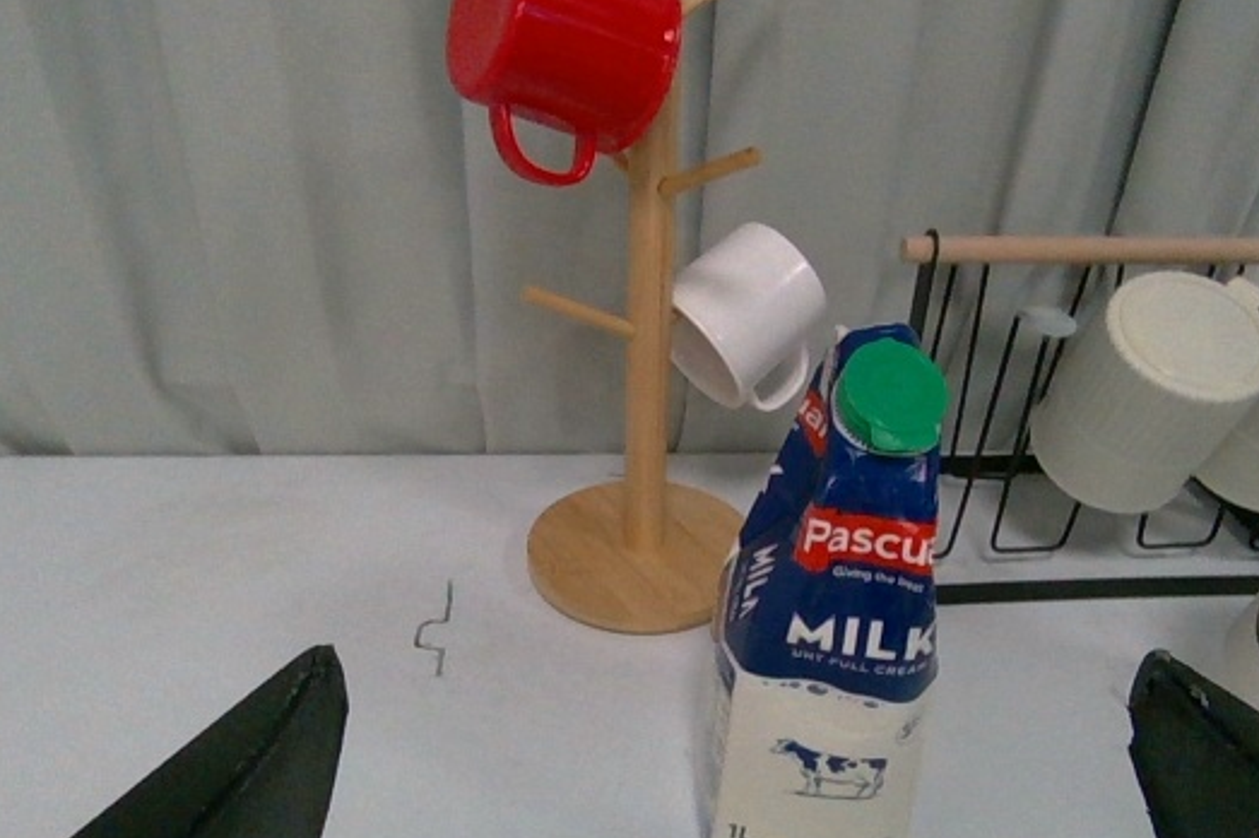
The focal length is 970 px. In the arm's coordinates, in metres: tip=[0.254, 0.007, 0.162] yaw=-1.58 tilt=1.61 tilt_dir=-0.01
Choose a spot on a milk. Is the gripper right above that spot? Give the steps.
Milk: pixel (826, 634)
Where the gripper would land: below the picture
Offset right in the picture ~ 0.052 m
Offset up in the picture ~ 0.143 m
Picture right, in the arm's axes = (cos(yaw), sin(yaw)) = (cos(-1.58), sin(-1.58)) = (-0.009, -1.000)
Picture up, in the arm's axes = (-sin(yaw), cos(yaw)) = (1.000, -0.009)
Move = offset right * picture right + offset up * picture up = 0.052 * (-0.009, -1.000) + 0.143 * (1.000, -0.009) = (0.143, -0.053) m
Goal = tip + move = (0.254, 0.007) + (0.143, -0.053) = (0.397, -0.046) m
Distance to move = sqrt(0.143**2 + (-0.053)**2) = 0.153 m
Lined up (within 0.02 m)? 0.153 >= 0.02, so no
